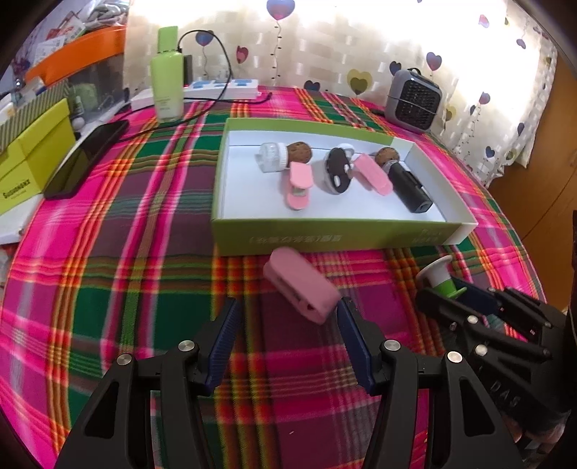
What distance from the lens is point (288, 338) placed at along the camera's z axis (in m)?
0.120

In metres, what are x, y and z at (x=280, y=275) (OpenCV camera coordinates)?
(-0.004, 0.016, 0.119)

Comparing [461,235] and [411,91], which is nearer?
[461,235]

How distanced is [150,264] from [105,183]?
0.434 ft

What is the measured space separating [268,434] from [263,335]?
0.059 m

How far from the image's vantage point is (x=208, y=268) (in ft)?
0.450

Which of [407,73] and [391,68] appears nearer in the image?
[407,73]

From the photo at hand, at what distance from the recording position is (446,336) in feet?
0.423

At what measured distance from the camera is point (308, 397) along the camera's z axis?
0.330 feet

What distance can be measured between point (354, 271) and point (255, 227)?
0.077 meters

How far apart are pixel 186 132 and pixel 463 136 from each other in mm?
959

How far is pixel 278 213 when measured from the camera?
0.571ft

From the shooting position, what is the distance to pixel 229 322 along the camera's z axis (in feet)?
0.314

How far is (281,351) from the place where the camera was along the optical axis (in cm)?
11.5

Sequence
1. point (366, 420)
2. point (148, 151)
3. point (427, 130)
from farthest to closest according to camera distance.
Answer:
1. point (427, 130)
2. point (148, 151)
3. point (366, 420)

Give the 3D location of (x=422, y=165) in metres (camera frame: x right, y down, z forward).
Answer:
(0.173, -0.103, 0.235)

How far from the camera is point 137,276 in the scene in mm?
125

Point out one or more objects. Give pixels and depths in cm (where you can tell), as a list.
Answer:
- pink clip (301, 290): 11.6 cm
- plaid tablecloth (144, 252): 13.6 cm
- curtain (360, 47)
